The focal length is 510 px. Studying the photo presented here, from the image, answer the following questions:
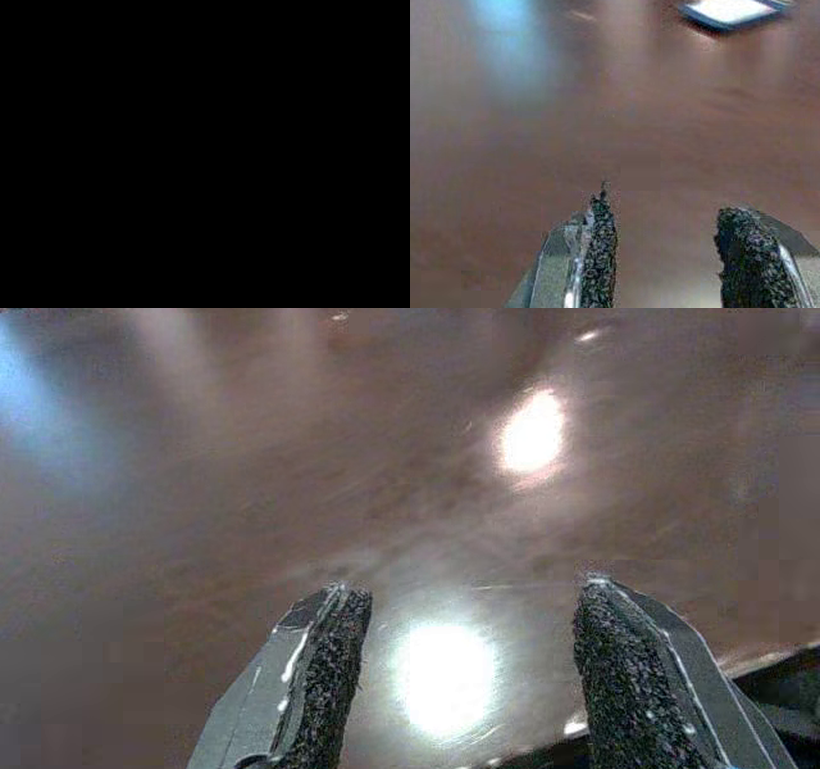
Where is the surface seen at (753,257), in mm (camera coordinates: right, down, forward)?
(24, 18, 87)

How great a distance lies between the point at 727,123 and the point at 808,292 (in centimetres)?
28.3

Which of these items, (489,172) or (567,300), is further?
(489,172)

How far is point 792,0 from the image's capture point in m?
0.57

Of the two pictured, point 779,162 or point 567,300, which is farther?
point 779,162

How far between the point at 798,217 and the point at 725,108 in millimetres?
125

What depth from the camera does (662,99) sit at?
0.39 m

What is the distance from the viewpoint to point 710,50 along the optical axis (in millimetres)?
458

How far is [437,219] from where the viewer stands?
0.915 ft

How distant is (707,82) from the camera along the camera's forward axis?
1.334ft

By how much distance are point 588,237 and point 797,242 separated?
37 millimetres

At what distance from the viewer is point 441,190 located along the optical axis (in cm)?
30.2

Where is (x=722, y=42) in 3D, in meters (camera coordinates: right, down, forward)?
(0.102, -0.104, 0.474)

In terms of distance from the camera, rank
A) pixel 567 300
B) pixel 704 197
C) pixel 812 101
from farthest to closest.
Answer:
pixel 812 101 > pixel 704 197 > pixel 567 300

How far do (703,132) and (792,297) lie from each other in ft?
0.89

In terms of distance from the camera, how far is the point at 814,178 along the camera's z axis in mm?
295

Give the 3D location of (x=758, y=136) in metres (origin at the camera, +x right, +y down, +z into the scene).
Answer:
(0.097, -0.011, 0.336)

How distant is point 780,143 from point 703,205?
0.09m

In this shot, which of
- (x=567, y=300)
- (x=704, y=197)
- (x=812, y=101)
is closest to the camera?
(x=567, y=300)

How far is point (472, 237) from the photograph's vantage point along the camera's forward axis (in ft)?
0.87

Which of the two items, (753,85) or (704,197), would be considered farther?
(753,85)

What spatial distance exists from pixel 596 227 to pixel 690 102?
11.58 inches

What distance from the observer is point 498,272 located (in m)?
0.24
